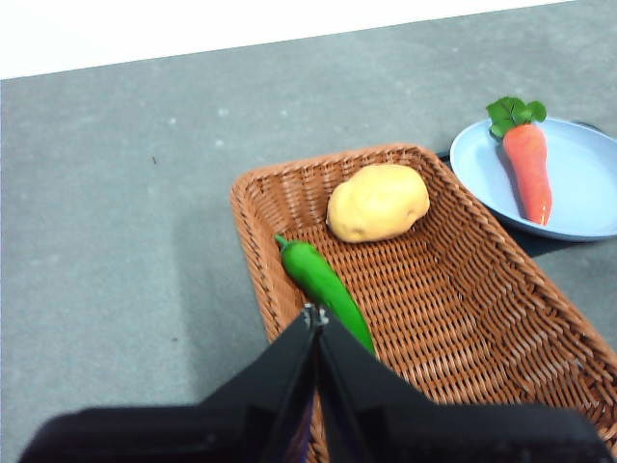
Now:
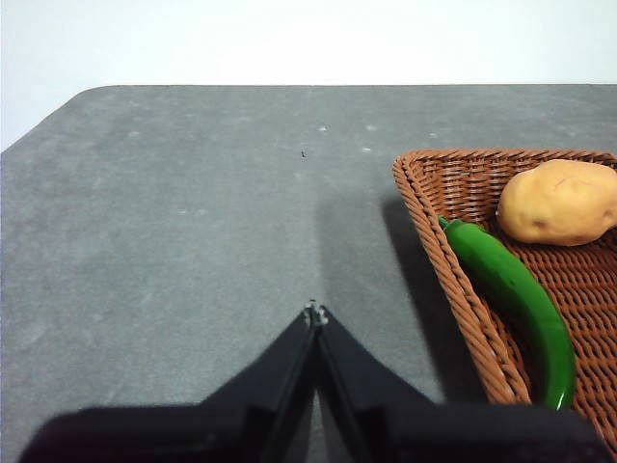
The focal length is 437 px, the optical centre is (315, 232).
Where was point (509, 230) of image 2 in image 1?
[338, 235]
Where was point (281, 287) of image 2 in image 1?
[144, 332]
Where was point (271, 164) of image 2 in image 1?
[122, 180]
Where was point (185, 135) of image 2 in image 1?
[23, 155]
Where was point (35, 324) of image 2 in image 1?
out of view
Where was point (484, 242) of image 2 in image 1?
[311, 263]
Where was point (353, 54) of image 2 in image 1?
[193, 20]
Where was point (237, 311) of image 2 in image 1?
[105, 368]
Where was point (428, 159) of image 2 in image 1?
[264, 178]
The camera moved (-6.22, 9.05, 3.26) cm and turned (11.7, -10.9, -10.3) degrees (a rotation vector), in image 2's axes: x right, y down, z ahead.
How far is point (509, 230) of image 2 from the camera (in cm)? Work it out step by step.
Match in image 1: (338, 235)
Lens distortion: small
With the camera's turn undone = (338, 235) rotated by (-11.7, 10.9, 10.3) degrees = (415, 339)
Parallax in y = 339 - 230 = 109 px
Pixels from centre = 339 - 232 = 107 px
Depth = (focal length * move down - pixels from centre * move ahead) / parallax = (437 * 9.05 - 107 * 3.26) / 109 = (3954.85 - 348.82) / 109 = 3606.03 / 109 = 33.1 cm
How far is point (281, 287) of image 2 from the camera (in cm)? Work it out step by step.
Match in image 1: (144, 332)
Lens distortion: small
With the camera's turn undone = (144, 332) rotated by (-11.7, 10.9, 10.3) degrees = (204, 397)
Parallax in y = 397 - 287 = 110 px
Pixels from centre = 397 - 232 = 165 px
Depth = (focal length * move down - pixels from centre * move ahead) / parallax = (437 * 9.05 - 165 * 3.26) / 110 = (3954.85 - 537.9) / 110 = 3416.95 / 110 = 31.1 cm
